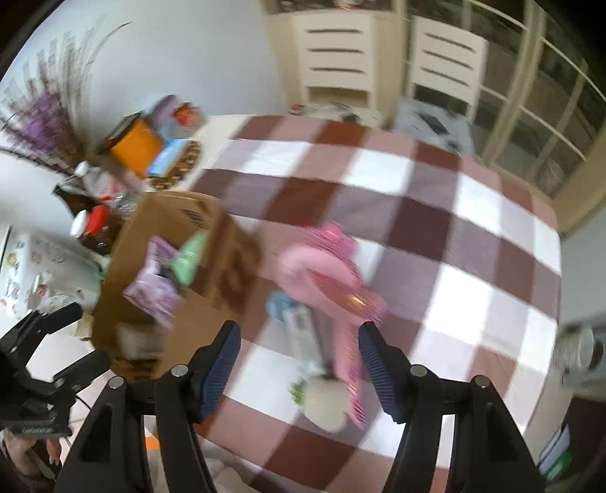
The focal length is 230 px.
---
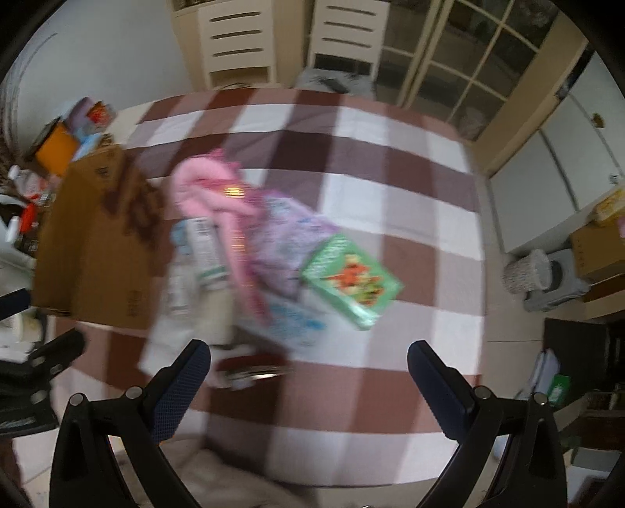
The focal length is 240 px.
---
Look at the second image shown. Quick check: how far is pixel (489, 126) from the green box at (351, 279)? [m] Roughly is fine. 1.73
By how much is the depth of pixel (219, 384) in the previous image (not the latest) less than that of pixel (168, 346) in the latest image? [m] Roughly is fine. 0.20
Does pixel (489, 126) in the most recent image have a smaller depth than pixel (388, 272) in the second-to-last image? no
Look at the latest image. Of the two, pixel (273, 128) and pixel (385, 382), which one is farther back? pixel (273, 128)
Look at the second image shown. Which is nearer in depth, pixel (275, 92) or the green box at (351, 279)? green box at (351, 279)
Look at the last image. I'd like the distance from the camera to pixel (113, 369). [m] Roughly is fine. 0.28
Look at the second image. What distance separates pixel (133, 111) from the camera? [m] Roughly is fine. 0.45
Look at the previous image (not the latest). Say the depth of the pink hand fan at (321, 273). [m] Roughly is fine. 0.25
